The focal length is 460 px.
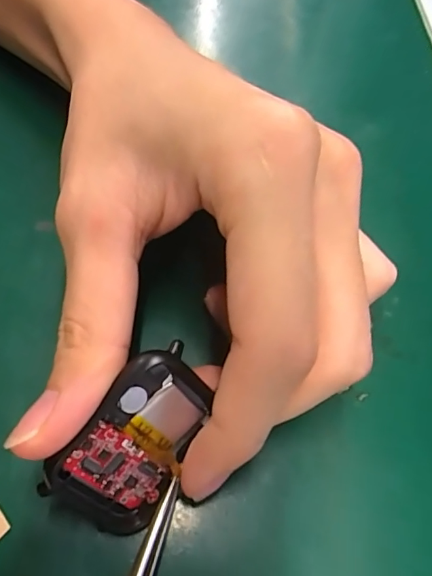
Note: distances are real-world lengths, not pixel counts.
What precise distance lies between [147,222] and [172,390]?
0.149ft

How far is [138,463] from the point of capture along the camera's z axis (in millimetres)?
123

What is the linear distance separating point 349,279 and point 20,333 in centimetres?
10.7

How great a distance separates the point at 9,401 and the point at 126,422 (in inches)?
1.93

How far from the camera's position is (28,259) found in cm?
16.8

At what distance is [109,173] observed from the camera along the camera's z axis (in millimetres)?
123

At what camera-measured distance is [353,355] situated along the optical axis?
0.387ft

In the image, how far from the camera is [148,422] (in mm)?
121

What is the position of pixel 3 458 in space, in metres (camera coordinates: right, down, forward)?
(-0.063, 0.050, 0.133)

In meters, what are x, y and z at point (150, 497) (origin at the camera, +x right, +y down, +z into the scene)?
(-0.019, 0.058, 0.128)

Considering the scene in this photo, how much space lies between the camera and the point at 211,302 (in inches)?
5.99

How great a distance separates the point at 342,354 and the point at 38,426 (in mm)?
74

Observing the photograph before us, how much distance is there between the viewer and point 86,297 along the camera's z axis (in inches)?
4.59

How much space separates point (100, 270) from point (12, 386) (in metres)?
0.055

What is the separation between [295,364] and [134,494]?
6.0cm

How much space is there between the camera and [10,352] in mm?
150

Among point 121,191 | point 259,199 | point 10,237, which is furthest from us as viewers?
point 10,237

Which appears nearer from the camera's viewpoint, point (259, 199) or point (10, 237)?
point (259, 199)

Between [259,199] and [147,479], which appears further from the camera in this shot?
[147,479]

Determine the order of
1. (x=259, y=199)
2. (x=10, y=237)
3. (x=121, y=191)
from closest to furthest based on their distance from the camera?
(x=259, y=199)
(x=121, y=191)
(x=10, y=237)

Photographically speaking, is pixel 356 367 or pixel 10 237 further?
pixel 10 237

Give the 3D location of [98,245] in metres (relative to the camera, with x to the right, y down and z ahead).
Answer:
(-0.031, -0.011, 0.120)

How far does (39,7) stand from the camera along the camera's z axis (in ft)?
0.549
